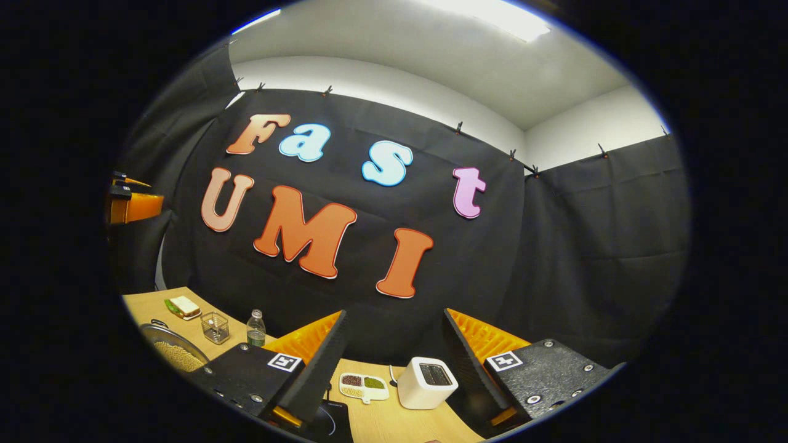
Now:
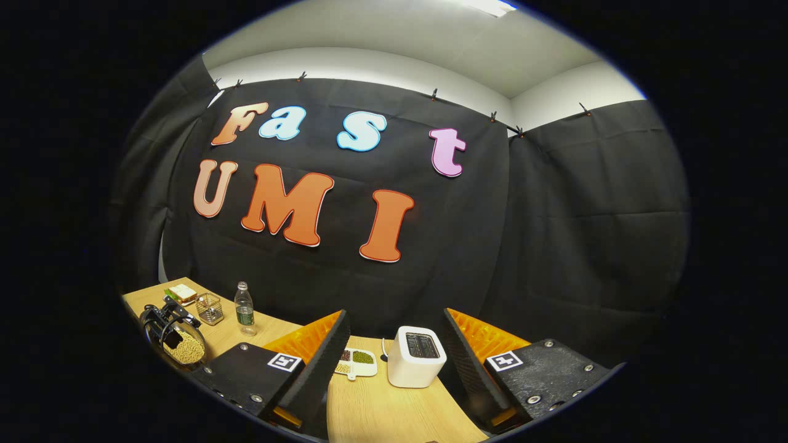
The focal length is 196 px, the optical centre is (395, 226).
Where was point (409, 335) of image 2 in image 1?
[422, 365]
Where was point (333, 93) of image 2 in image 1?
[359, 116]
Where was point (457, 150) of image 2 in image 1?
[477, 191]
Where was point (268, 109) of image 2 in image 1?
[290, 122]
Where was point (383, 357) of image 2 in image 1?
[392, 382]
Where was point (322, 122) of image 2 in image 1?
[347, 147]
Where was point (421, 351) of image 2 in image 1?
[434, 380]
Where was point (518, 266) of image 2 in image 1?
[521, 304]
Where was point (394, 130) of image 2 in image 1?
[419, 165]
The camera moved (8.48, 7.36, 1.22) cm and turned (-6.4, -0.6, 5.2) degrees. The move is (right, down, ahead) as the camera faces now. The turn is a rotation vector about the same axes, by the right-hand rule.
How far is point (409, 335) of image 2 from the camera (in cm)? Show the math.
Match in image 1: (422, 365)
Lens distortion: too large to triangulate
Estimated depth ≈ 49.5 cm
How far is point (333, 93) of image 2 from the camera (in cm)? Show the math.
Match in image 1: (359, 116)
Lens distortion: too large to triangulate
Estimated depth ≈ 71.3 cm
